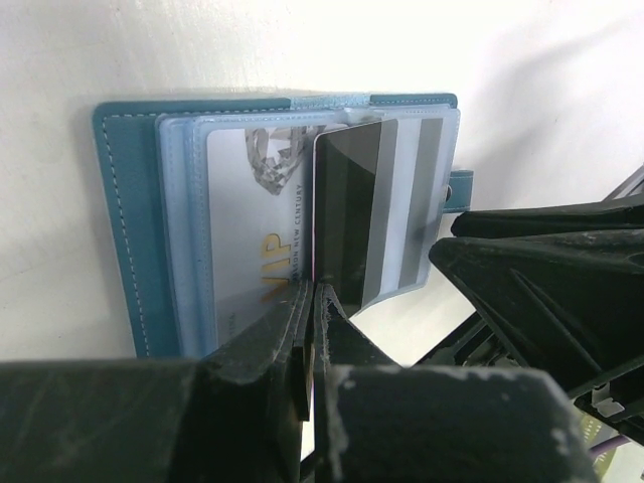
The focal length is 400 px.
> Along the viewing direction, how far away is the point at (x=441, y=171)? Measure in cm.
18.5 centimetres
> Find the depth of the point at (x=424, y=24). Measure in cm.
16.2 centimetres
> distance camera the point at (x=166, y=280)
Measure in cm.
12.5 centimetres
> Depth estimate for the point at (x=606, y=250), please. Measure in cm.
14.7 centimetres
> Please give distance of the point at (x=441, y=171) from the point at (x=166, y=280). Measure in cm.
12.9 centimetres
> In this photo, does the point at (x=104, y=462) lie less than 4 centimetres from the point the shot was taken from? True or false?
True
